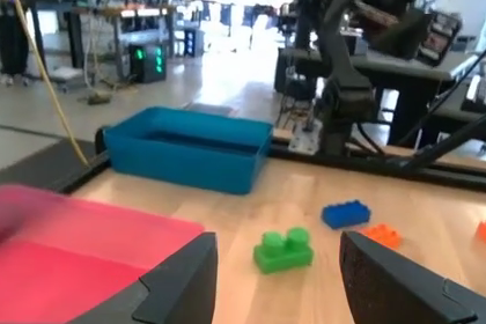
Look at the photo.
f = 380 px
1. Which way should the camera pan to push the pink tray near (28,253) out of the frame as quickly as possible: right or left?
right
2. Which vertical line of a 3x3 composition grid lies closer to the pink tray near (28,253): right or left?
left
